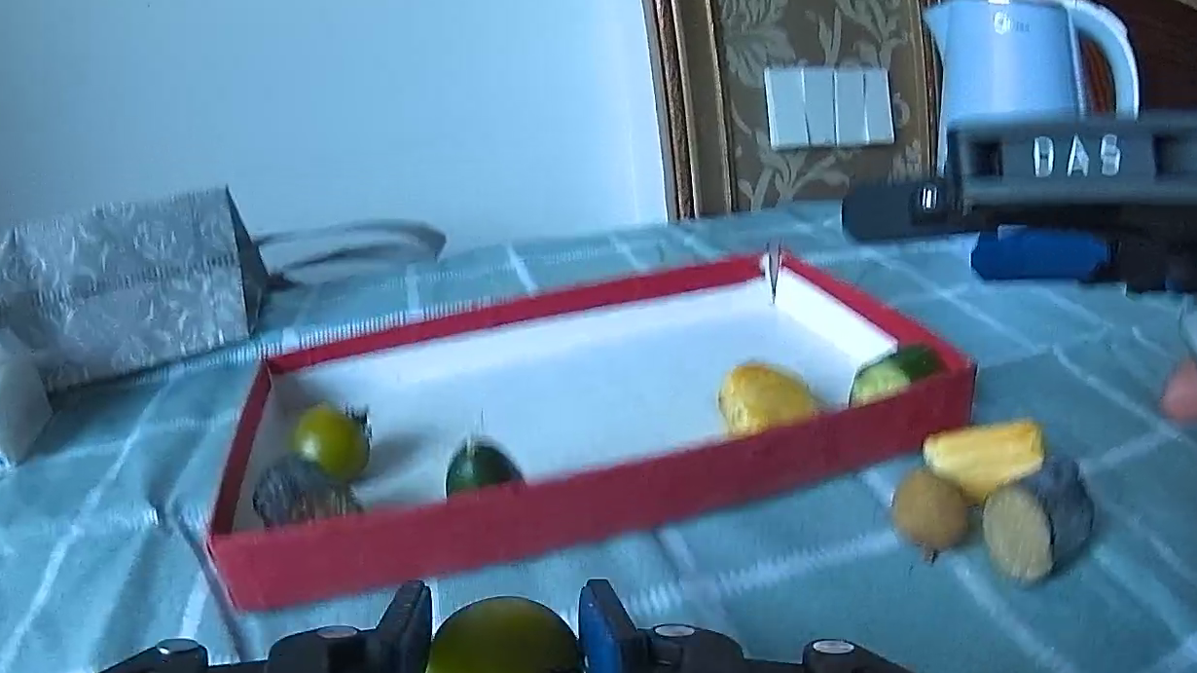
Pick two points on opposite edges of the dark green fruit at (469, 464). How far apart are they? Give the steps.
Actual size ≈ 2.2 cm
Edges: (446, 470), (508, 456)
Apparent size = √((508 - 446)² + (470 - 456)²) = 64 px
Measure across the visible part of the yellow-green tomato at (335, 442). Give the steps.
Actual size ≈ 3.6 cm
Edges: (299, 418), (368, 464)
Apparent size = √((368 - 299)² + (464 - 418)²) = 83 px
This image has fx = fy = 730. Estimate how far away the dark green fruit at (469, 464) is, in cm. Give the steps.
Distance from the camera = focal length · actual size / apparent size = 730 · 2.2 / 64 = 25.1 cm
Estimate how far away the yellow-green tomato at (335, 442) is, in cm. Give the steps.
Distance from the camera = focal length · actual size / apparent size = 730 · 3.6 / 83 = 31.7 cm
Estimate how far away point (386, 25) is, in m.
0.693
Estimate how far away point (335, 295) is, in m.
0.600
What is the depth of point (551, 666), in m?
0.124
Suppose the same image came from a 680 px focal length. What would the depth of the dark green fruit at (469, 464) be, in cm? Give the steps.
Distance from the camera = focal length · actual size / apparent size = 680 · 2.2 / 64 = 23.4 cm
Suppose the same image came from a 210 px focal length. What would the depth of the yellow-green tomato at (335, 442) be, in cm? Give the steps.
Distance from the camera = focal length · actual size / apparent size = 210 · 3.6 / 83 = 9.1 cm
